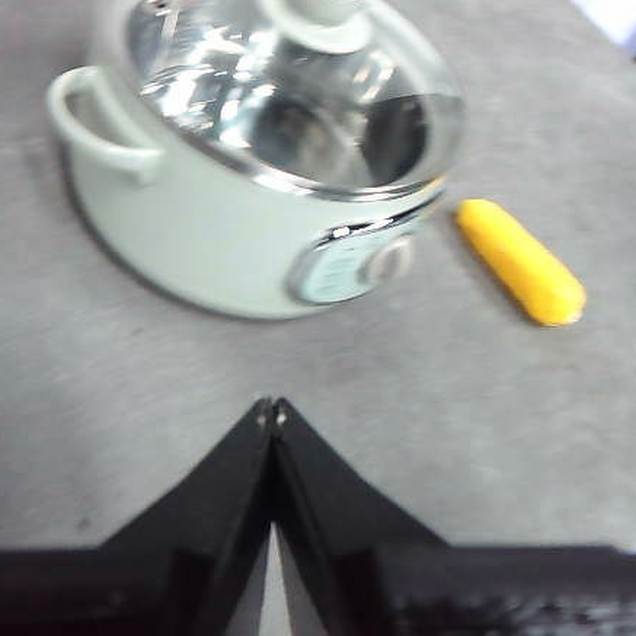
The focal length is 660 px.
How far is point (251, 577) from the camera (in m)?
0.10
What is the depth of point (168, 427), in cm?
39.4
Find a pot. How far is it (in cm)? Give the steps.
Location: (219, 216)
Edge pixels: (91, 44), (426, 211)
Span in the image = √((426 - 91)² + (211 - 44)²) = 374 px
Real span ≈ 21.5 cm
Distance from the camera = focal length · real span / span in the image = 660 · 21.5 / 374 = 37.9 cm
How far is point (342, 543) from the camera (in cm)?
7.9
